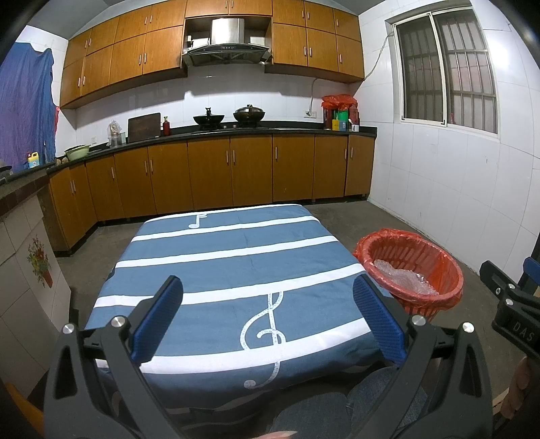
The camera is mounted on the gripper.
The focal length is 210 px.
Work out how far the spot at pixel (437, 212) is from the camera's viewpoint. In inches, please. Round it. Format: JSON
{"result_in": 52}

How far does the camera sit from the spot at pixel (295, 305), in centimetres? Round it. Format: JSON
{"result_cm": 31}

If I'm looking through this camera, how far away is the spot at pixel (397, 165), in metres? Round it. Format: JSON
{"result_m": 1.74}

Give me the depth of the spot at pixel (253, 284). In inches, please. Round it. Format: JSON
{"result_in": 14}

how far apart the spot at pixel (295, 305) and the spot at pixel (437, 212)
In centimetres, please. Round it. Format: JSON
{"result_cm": 171}

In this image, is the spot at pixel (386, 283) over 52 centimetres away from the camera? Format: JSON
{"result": false}

